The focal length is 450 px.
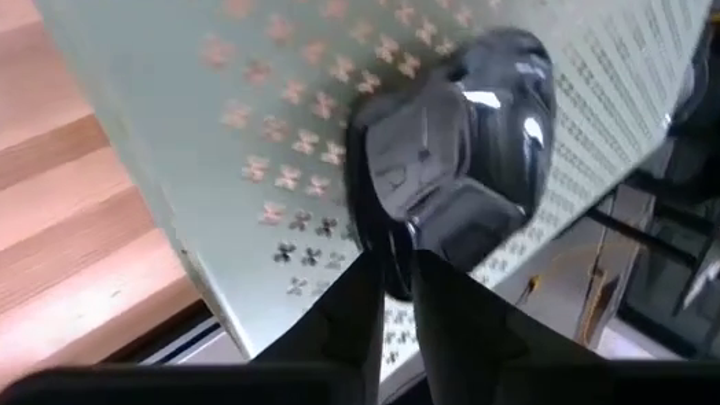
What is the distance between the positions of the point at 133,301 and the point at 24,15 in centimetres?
16.4

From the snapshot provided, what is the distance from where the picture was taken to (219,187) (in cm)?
11.3

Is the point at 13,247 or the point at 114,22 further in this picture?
the point at 13,247

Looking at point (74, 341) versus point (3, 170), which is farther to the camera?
point (74, 341)

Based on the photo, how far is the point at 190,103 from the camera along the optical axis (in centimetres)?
9.9

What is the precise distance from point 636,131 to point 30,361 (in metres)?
0.387

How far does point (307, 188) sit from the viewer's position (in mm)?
132

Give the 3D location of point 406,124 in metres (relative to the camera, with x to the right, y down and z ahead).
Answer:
(0.012, -0.021, 0.121)

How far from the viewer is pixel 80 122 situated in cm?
20.9

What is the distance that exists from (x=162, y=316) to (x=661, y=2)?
0.337m

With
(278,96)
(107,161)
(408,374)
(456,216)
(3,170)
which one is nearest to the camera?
(278,96)

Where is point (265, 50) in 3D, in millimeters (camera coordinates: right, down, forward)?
(-22, -36, 104)

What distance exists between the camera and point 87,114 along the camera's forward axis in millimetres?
209

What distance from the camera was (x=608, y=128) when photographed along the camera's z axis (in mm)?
255

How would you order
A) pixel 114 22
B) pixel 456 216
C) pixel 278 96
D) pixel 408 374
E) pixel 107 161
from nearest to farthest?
pixel 114 22, pixel 278 96, pixel 456 216, pixel 107 161, pixel 408 374

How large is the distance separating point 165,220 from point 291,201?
0.113ft

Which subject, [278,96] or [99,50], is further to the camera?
[278,96]

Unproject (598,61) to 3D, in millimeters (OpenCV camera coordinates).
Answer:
(113, -67, 209)

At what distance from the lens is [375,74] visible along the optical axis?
128 millimetres

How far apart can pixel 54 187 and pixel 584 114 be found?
0.266 metres

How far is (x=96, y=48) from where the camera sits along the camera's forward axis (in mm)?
83

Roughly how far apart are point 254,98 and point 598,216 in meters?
3.449

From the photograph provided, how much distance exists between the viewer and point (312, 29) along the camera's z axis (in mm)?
110
